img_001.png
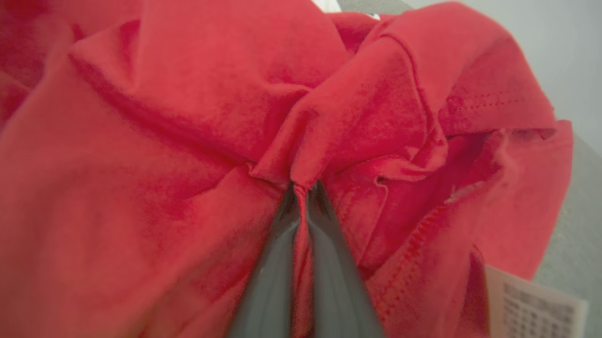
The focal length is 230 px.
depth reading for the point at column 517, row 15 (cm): 23.6
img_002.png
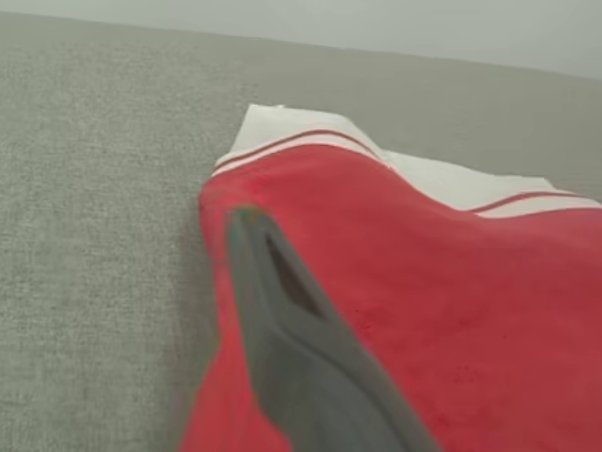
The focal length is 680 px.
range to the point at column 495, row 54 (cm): 73.5
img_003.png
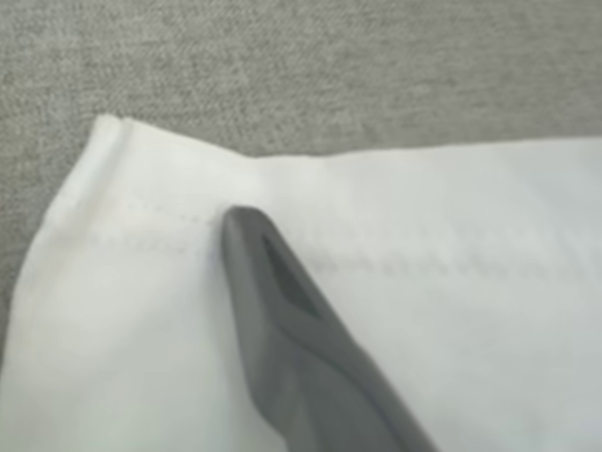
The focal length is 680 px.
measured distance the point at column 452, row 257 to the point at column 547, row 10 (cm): 5.9
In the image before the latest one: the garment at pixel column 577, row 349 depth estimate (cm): 22.1
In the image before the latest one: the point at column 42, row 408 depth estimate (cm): 17.9
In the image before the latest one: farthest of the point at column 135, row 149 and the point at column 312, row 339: point at column 135, row 149
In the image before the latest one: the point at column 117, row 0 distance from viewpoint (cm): 58.3
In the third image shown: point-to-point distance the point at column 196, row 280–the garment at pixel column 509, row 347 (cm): 4.8
